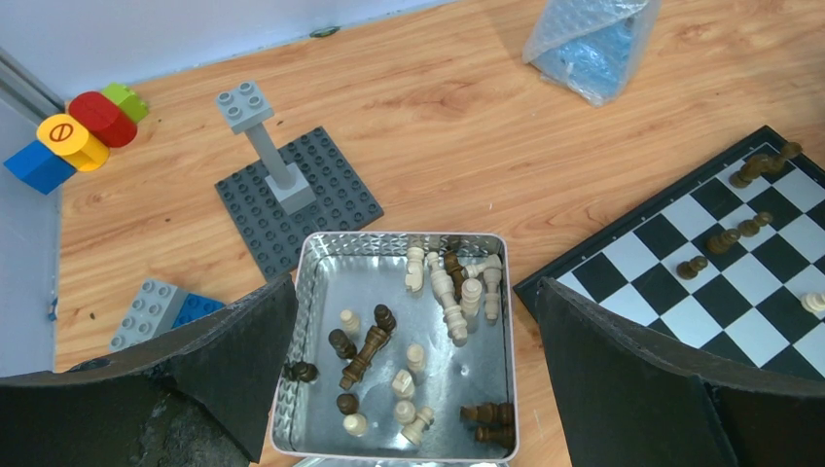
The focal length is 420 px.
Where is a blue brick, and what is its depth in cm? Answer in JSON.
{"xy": [35, 165], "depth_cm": 41.7}
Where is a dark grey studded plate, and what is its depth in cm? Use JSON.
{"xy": [344, 208], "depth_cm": 41.3}
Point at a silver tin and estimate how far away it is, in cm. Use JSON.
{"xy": [353, 262], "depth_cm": 39.5}
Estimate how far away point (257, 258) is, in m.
0.392
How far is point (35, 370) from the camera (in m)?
0.390
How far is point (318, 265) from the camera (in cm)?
38.5
